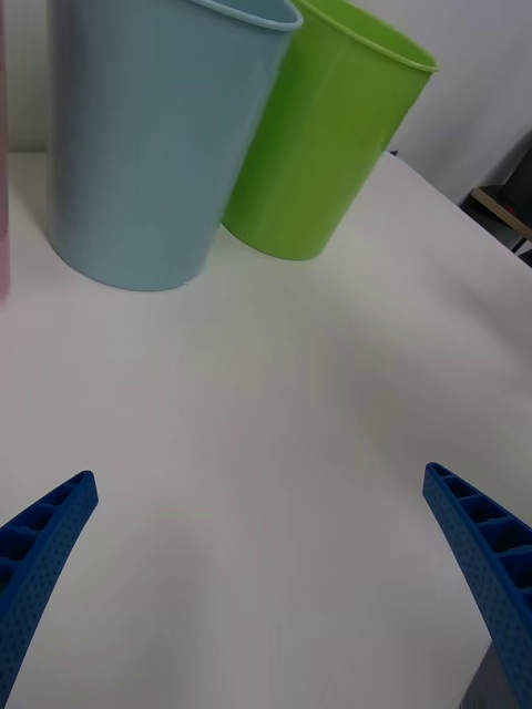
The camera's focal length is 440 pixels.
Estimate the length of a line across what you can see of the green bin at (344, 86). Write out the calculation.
Physical size ~ 26.5 cm
Opposite edges: (238, 236), (375, 19)
Apparent size = sqrt((375 - 238)**2 + (236 - 19)**2) = 257 px
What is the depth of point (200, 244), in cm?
38.0
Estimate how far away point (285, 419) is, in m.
0.360
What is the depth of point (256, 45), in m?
0.257
